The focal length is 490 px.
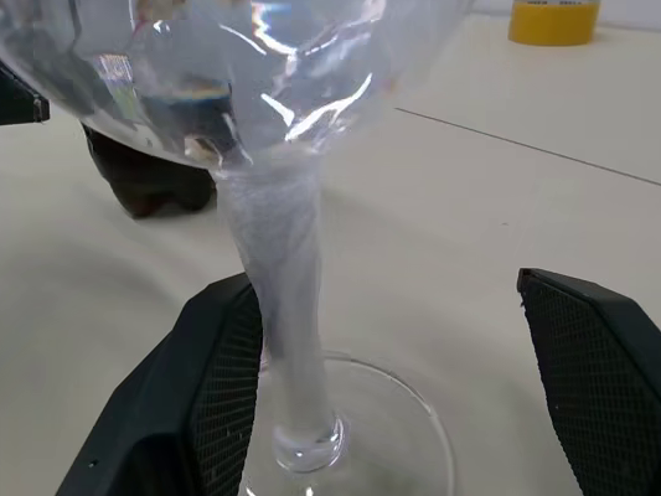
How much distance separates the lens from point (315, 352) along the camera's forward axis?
0.315 ft

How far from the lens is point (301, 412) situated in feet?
0.35

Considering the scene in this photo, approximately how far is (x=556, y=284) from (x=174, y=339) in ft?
0.22

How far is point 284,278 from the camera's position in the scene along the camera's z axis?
83 mm

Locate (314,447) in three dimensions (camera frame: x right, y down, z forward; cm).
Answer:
(-0.4, 4.7, 11.4)

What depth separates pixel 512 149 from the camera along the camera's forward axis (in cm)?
27.3

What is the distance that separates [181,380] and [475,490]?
0.08 metres

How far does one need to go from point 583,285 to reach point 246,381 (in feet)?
0.20

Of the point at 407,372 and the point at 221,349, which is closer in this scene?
the point at 221,349

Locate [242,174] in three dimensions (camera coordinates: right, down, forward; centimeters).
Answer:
(-1.3, -1.1, 7.4)

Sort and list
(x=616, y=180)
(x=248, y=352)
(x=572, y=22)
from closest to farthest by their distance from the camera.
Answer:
(x=248, y=352) → (x=616, y=180) → (x=572, y=22)

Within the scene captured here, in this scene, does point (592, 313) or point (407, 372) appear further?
point (407, 372)

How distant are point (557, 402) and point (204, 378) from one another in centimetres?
6.0

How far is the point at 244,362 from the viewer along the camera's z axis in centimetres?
8.0

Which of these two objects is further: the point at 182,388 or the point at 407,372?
the point at 407,372

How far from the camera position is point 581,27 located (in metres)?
0.48

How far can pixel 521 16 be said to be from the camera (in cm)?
48.8

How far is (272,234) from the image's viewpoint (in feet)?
0.26

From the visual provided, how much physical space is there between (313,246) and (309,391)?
35 millimetres

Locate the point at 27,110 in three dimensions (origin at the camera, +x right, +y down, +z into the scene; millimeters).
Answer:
(-72, -33, 115)

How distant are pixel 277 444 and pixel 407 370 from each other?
0.04m

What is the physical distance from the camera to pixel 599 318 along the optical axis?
7.0 centimetres

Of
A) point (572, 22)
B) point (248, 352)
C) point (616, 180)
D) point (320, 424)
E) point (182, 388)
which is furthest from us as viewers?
point (572, 22)
